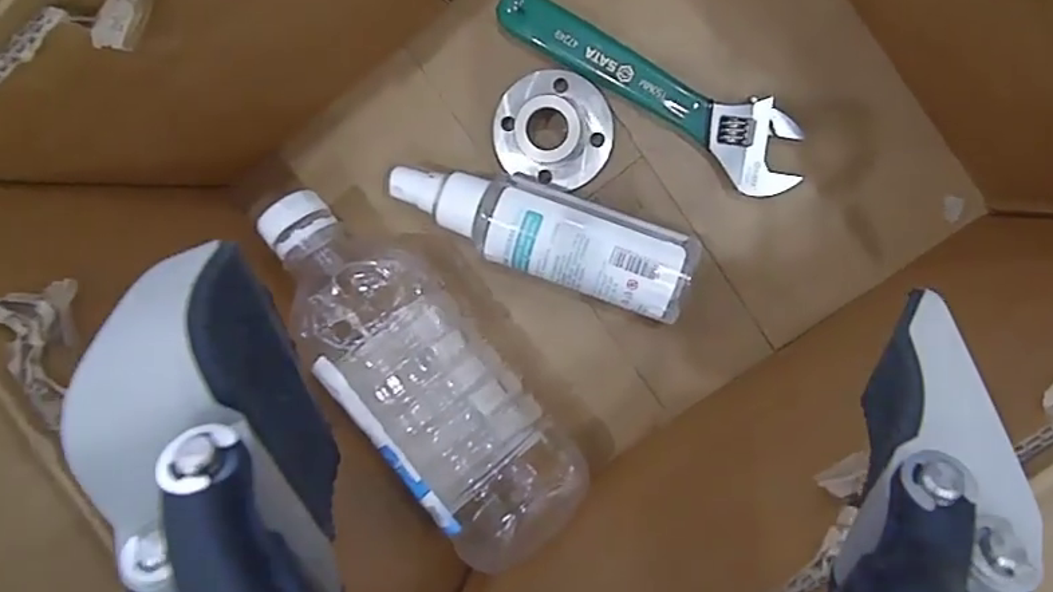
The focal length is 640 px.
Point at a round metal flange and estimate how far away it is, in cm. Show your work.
Position in the image: (552, 129)
Opposite edges: (496, 108), (615, 146)
Apparent span = sqrt((615 - 496)**2 + (146 - 108)**2) = 125 px
Real span ~ 5.8 cm
Distance = focal length * real span / apparent span = 640 * 5.8 / 125 = 29.7 cm
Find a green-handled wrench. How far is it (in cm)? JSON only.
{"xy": [658, 86], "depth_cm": 28.6}
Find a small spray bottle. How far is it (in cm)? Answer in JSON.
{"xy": [552, 241], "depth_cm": 27.0}
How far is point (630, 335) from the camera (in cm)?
31.2
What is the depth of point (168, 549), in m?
0.072
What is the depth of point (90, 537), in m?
0.175
